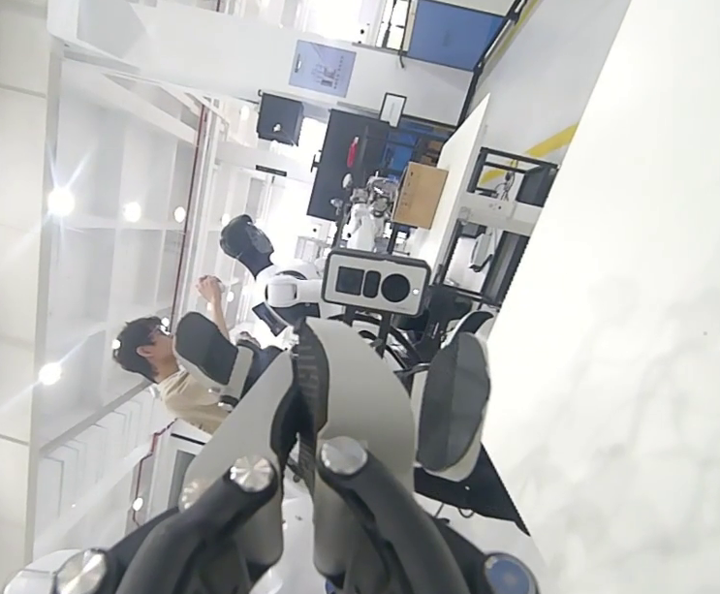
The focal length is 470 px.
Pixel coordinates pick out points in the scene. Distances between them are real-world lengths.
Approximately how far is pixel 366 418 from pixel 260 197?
5462 mm

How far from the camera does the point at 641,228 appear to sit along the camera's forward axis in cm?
37.9

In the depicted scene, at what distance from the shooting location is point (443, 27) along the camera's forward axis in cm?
449.5

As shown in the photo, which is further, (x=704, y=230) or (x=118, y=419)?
(x=118, y=419)

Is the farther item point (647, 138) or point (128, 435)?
point (128, 435)

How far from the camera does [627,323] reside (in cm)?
35.0

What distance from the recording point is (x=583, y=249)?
0.457 meters

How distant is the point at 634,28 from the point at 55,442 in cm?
491.8

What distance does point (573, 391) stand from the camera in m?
0.383

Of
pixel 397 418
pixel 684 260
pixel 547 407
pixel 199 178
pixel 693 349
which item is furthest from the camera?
pixel 199 178

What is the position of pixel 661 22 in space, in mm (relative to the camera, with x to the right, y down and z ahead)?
(265, -239, 464)

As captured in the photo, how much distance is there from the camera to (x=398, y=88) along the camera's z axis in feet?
14.971

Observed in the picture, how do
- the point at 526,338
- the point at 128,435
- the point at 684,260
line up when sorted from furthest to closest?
the point at 128,435, the point at 526,338, the point at 684,260

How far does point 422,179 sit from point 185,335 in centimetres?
171.9

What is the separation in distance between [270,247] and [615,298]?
1677 mm

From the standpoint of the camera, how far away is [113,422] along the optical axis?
4.408 meters

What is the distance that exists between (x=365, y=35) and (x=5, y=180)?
4033 millimetres

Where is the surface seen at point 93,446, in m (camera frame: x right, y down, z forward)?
(-2.805, 1.576, 4.144)

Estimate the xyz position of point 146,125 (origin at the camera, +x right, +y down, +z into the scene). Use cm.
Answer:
(-219.3, -175.2, 454.2)

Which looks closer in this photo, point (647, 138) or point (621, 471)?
point (621, 471)

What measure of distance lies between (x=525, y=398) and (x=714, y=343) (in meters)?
0.216

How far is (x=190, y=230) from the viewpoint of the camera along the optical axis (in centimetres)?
526.3

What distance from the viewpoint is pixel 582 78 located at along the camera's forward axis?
8.067ft
